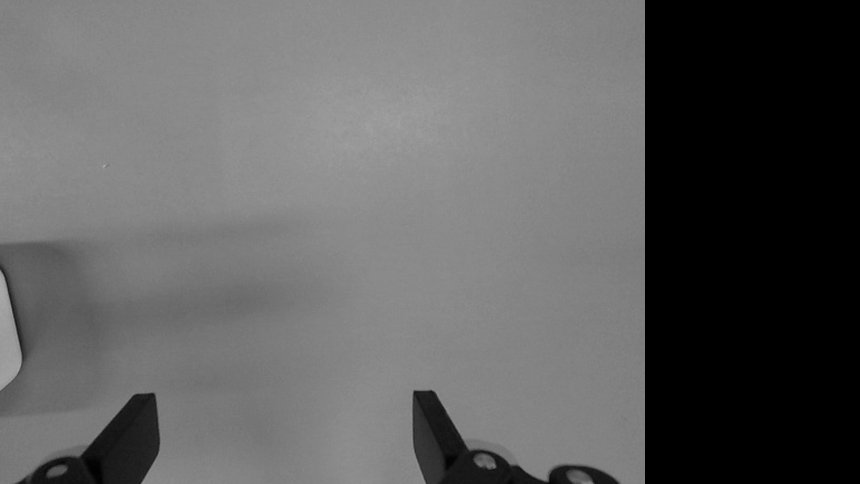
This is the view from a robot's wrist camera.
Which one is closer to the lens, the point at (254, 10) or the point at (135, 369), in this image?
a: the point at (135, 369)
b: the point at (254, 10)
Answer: b: the point at (254, 10)
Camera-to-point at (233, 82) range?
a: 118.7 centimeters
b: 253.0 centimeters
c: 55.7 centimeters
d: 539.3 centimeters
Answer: c: 55.7 centimeters
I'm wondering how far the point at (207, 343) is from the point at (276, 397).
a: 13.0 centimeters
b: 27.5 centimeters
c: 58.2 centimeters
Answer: a: 13.0 centimeters
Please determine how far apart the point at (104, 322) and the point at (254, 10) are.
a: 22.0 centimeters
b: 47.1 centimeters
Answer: b: 47.1 centimeters
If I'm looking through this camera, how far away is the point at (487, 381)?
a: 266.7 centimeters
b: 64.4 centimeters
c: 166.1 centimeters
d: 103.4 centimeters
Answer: b: 64.4 centimeters
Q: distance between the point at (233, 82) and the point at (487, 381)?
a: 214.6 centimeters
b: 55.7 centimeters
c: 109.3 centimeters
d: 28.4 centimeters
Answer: b: 55.7 centimeters
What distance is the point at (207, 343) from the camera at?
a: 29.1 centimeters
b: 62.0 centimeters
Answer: b: 62.0 centimeters
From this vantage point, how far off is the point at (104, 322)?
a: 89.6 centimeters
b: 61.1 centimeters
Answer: b: 61.1 centimeters
